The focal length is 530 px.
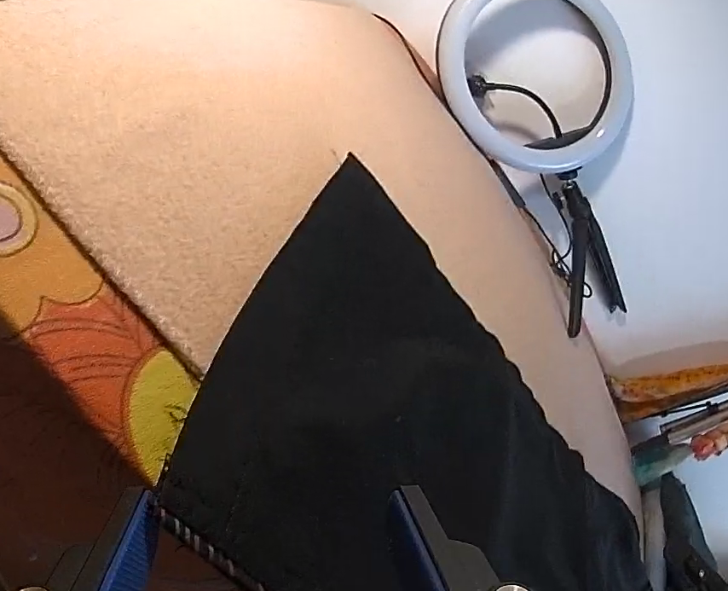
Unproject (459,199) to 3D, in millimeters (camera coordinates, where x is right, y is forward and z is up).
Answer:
(79, 416, 78)

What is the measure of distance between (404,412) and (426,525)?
0.328ft

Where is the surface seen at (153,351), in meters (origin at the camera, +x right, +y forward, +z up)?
(-0.056, 0.131, -0.014)

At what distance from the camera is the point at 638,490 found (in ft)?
2.254

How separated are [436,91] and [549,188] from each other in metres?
0.200

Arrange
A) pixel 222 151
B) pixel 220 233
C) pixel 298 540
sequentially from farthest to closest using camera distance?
pixel 222 151, pixel 220 233, pixel 298 540

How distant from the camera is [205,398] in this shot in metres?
0.132

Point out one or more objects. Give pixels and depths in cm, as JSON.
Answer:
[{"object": "beige blanket", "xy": [196, 153], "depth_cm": 18.0}]

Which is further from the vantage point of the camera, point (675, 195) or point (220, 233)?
point (675, 195)

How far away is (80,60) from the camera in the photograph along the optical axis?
0.501 ft

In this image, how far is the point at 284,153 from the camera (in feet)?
0.747

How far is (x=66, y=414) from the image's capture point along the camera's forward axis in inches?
4.31

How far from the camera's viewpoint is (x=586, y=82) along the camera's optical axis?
1.945 feet

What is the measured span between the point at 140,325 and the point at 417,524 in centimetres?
8.8

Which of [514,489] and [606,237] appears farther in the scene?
[606,237]

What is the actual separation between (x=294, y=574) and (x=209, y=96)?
183mm

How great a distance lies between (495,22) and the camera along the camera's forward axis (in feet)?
1.954

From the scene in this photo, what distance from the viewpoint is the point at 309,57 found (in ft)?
1.027
